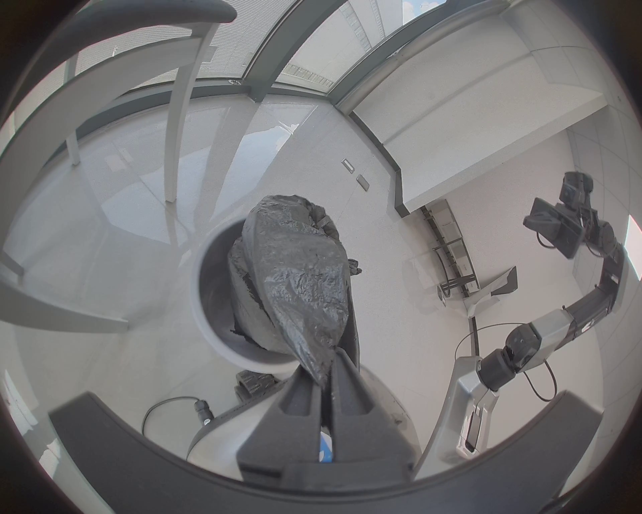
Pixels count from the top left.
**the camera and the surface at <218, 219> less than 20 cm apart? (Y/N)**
N

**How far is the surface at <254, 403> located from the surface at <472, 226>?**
330.5 cm

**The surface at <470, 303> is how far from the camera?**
284.5 cm

